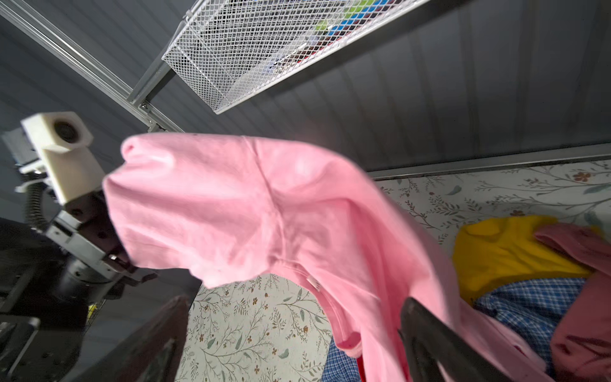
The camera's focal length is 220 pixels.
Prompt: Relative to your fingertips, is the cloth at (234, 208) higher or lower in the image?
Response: Higher

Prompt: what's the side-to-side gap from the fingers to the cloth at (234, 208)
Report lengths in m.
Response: Left by 0.047m

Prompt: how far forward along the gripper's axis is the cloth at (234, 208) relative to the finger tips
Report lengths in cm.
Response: 8.9cm

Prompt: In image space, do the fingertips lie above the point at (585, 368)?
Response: Yes

